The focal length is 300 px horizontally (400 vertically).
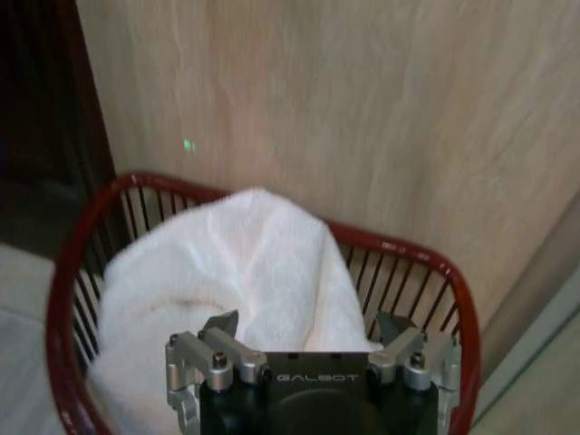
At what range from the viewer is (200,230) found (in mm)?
313

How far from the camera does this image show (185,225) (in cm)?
31.6

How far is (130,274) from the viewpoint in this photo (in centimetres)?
28.9

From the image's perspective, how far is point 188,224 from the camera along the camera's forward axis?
0.32m

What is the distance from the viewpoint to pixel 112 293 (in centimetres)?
28.2

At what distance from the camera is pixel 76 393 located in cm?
20.0

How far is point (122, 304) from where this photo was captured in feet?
0.90
